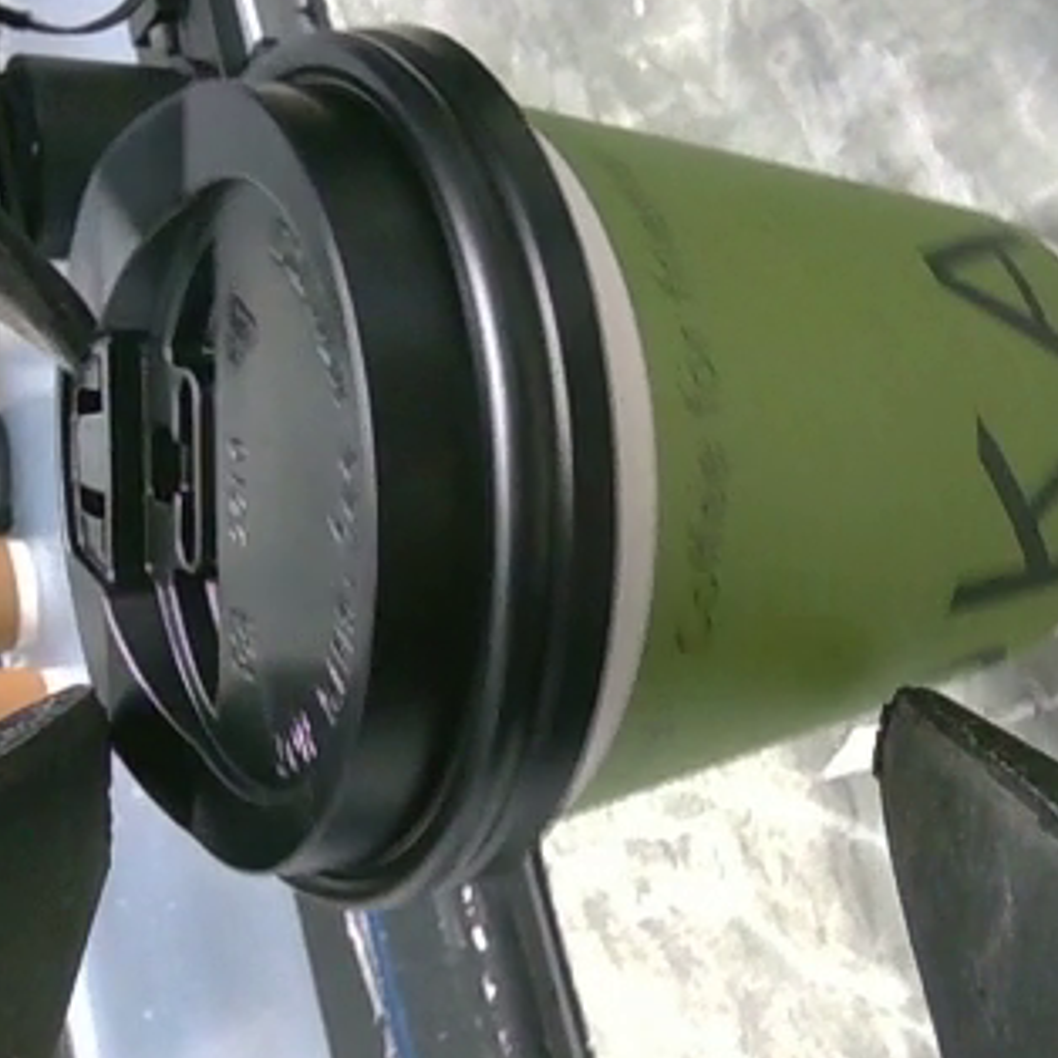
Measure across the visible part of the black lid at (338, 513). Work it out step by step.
Actual size ≈ 8.0 cm
Edge pixels: (338, 35), (338, 894)
Size in pixels = 894 − 35 = 859 px
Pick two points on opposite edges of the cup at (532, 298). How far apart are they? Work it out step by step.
Actual size ≈ 7.4 cm
Edge pixels: (422, 35), (725, 759)
Size in pixels = √((725 − 422)² + (759 − 35)²) = 785 px
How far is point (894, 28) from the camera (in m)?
0.206
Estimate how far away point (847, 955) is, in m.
0.233
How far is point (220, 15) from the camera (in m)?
0.425
